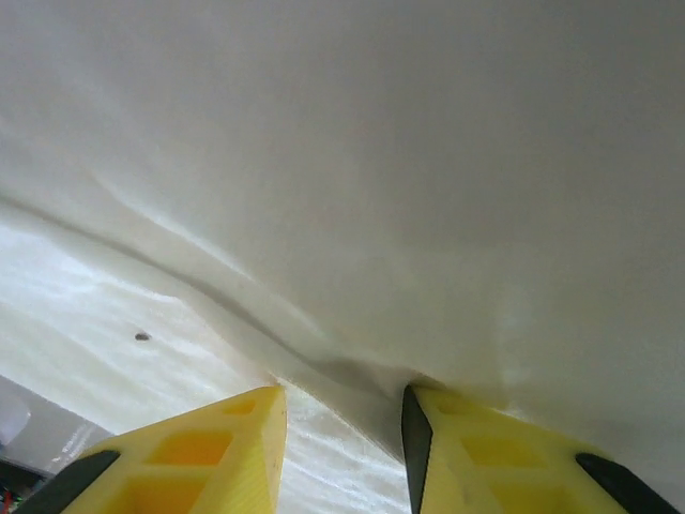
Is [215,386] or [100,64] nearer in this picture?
[100,64]

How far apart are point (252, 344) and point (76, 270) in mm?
50

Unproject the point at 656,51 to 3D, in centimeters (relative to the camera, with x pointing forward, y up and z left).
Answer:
(4.2, 2.1, -3.2)

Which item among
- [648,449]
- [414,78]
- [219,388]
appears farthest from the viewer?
[219,388]

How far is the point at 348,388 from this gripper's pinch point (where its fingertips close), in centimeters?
0.4

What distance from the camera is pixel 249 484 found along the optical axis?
0.063m

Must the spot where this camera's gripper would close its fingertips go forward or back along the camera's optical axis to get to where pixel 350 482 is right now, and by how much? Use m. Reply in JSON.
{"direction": "forward", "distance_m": 0.027}

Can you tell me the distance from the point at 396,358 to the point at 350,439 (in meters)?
0.033

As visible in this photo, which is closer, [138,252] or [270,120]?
[270,120]

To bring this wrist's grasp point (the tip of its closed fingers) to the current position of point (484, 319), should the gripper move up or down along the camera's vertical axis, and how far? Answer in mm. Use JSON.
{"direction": "up", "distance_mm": 23}

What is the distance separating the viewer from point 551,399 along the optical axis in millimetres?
80

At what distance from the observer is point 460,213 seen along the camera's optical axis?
0.059 meters

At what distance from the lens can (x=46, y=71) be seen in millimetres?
69

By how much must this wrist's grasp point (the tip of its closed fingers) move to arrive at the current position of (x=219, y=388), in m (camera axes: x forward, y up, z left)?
(0.021, -0.002, 0.034)

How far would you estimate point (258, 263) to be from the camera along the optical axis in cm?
8.1

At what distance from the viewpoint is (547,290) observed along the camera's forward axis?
65 mm

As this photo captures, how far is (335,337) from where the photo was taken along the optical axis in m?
0.087

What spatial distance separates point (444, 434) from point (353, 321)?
1.01 inches

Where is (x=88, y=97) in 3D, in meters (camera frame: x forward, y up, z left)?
(0.069, 0.026, 0.042)

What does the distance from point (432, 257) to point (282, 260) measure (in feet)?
0.092

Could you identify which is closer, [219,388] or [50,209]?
[50,209]

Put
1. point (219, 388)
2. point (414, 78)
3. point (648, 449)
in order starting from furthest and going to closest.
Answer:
point (219, 388) → point (648, 449) → point (414, 78)

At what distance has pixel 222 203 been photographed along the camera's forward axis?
0.074m

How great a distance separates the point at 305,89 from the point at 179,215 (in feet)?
0.125

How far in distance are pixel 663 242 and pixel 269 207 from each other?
5.6cm

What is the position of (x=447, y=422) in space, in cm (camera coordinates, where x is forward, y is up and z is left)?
(7.3, -2.9, -1.9)

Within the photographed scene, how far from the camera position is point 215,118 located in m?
0.062
